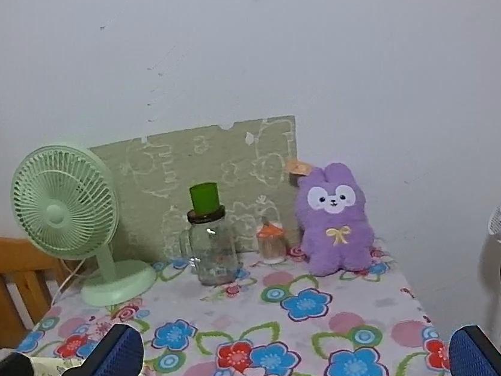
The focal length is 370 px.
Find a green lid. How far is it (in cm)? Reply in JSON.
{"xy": [205, 203], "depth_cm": 63.8}
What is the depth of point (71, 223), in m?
0.538
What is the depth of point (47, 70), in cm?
64.1
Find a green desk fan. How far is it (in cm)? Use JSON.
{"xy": [62, 189], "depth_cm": 51.5}
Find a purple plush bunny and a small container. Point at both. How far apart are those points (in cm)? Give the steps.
Purple plush bunny: pixel (329, 208), depth: about 67.7 cm
Small container: pixel (205, 243), depth: about 65.3 cm
Difference in the image plane: about 23.1 cm
Depth difference = 67.7 - 65.3 = 2.4 cm
Distance = sqrt(difference in the image plane^2 + depth difference^2) = sqrt(23.1^2 + 2.4^2) = 23.2 cm
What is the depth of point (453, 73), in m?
0.700
